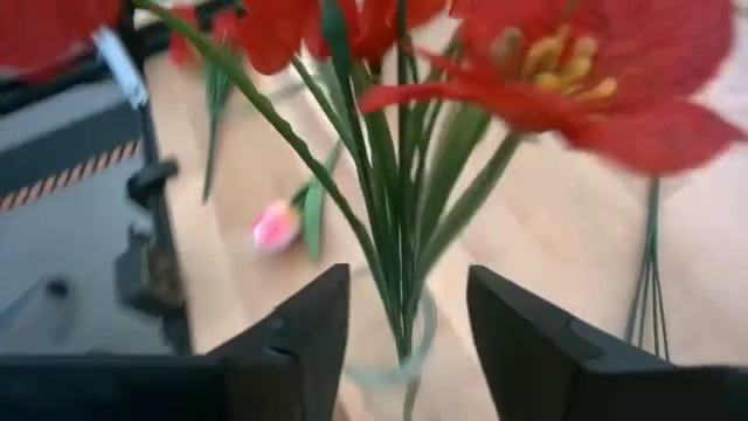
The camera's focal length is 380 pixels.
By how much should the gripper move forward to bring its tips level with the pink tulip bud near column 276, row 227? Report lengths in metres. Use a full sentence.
Along the gripper's pointing direction, the pink tulip bud near column 276, row 227 lies ahead of the fingertips by 0.196 m.
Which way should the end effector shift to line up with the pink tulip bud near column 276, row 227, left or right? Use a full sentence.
To reach the pink tulip bud near column 276, row 227, the hand has to go left.
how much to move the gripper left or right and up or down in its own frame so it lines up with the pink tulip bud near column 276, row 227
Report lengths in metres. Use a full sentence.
Aligning the claw with the pink tulip bud near column 276, row 227 in the gripper's own frame takes 0.094 m left and 0.067 m down.
